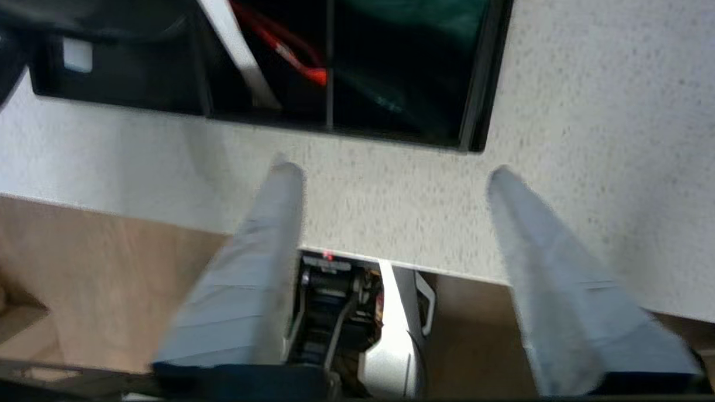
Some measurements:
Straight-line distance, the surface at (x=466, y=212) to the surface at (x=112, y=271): 152.8 centimetres.
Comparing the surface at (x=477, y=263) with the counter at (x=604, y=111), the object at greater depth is the surface at (x=477, y=263).
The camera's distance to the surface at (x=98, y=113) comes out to 30.2 centimetres.
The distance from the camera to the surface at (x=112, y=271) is 140.6 centimetres.
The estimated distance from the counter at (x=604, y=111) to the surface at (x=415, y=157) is 12.2 centimetres.
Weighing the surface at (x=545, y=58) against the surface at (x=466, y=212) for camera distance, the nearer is the surface at (x=545, y=58).
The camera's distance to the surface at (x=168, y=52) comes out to 26.9 centimetres.
